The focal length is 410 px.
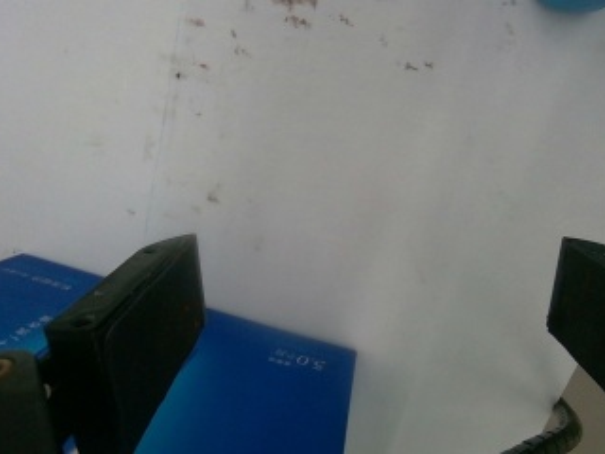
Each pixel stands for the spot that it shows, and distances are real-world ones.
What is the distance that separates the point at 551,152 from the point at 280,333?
0.200 m

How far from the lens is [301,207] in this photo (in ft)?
0.845

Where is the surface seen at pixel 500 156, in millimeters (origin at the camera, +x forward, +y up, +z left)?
(228, 41, -114)

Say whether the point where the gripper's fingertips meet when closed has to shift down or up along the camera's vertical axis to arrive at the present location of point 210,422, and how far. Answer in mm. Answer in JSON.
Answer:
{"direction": "down", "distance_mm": 84}

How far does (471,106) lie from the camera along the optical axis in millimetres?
225

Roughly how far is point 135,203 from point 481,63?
0.750ft

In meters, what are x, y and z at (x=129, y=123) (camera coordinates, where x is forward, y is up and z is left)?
(0.265, 0.064, 0.108)

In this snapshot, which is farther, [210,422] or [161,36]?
[161,36]

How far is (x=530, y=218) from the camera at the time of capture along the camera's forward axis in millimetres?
234

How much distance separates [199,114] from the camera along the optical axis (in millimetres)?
255

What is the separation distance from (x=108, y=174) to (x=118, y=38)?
0.274 ft

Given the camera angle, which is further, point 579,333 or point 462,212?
point 462,212

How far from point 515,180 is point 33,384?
0.240m

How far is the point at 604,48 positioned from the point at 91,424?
270 millimetres

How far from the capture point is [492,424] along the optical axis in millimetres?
272

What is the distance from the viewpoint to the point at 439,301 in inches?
10.10

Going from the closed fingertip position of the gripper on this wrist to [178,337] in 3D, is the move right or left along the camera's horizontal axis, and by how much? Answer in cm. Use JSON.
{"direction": "left", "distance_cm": 4.4}

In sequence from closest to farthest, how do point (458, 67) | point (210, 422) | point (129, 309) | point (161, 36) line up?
1. point (129, 309)
2. point (210, 422)
3. point (458, 67)
4. point (161, 36)

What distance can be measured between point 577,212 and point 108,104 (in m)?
0.292

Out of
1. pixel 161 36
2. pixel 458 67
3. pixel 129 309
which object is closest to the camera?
pixel 129 309

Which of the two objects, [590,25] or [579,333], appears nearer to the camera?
[579,333]

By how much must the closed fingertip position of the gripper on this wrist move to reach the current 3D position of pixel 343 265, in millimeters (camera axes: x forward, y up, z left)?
(150, -17, -8)

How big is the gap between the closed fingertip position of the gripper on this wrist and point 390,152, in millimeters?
141

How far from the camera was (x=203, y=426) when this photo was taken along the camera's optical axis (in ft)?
0.628

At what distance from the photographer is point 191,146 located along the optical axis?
26.1 cm

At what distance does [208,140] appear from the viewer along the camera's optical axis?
0.258 metres

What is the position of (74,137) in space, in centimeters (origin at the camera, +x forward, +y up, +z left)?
(27.5, 5.8, 14.6)
